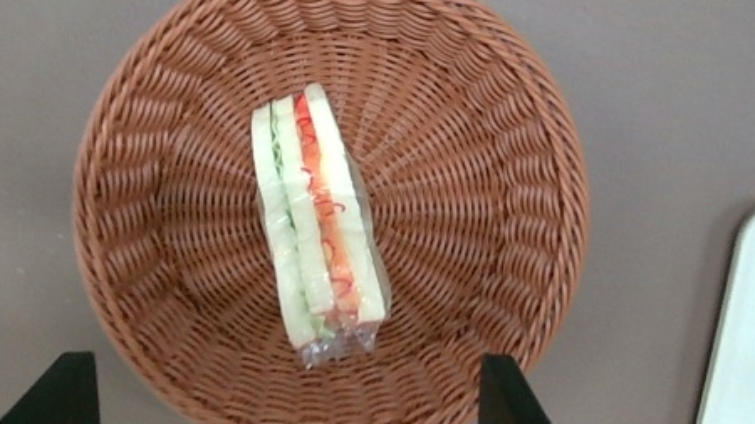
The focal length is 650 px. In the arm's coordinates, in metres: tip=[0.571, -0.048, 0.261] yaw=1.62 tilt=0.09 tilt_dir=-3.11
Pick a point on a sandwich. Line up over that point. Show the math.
Sandwich: at (317, 223)
Where the gripper would land: (314, 241)
Offset right in the picture ≈ 0.001 m
Offset up in the picture ≈ 0.007 m
Picture right, in the arm's axes = (cos(yaw), sin(yaw)) = (cos(1.62), sin(1.62)) = (-0.049, 0.999)
Picture up, in the arm's axes = (-sin(yaw), cos(yaw)) = (-0.999, -0.049)
Move = offset right · picture right + offset up · picture up = 0.001 · (-0.049, 0.999) + 0.007 · (-0.999, -0.049) = (-0.007, 0.001) m
New position = tip + move = (0.571, -0.048) + (-0.007, 0.001) = (0.564, -0.047) m
Distance to move = √((-0.007)² + 0.001²) = 0.007 m
Lined up already (within 0.02 m)? 0.007 < 0.02, so yes
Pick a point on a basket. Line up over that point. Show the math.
Basket: at (505, 139)
Where the gripper would land: (314, 241)
Offset right in the picture ≈ 0.114 m
Offset up in the picture ≈ 0.043 m
Picture right, in the arm's axes = (cos(yaw), sin(yaw)) = (cos(1.62), sin(1.62)) = (-0.049, 0.999)
Picture up, in the arm's axes = (-sin(yaw), cos(yaw)) = (-0.999, -0.049)
Move = offset right · picture right + offset up · picture up = 0.114 · (-0.049, 0.999) + 0.043 · (-0.999, -0.049) = (-0.049, 0.112) m
New position = tip + move = (0.571, -0.048) + (-0.049, 0.112) = (0.522, 0.064) m
Distance to move = √((-0.049)² + 0.112²) = 0.122 m
Lined up already (within 0.02 m)? 0.122 ≥ 0.02, so no
